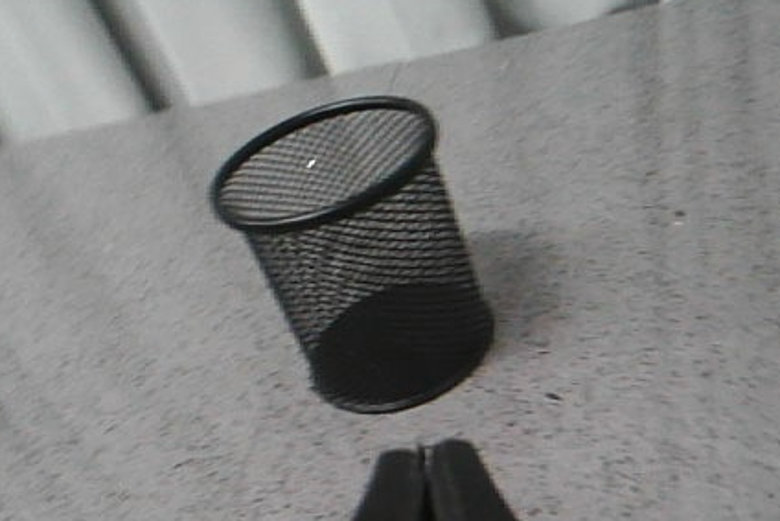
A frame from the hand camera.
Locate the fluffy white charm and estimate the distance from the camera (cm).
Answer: This photo doesn't show any fluffy white charm.
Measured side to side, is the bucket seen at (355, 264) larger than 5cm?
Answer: Yes
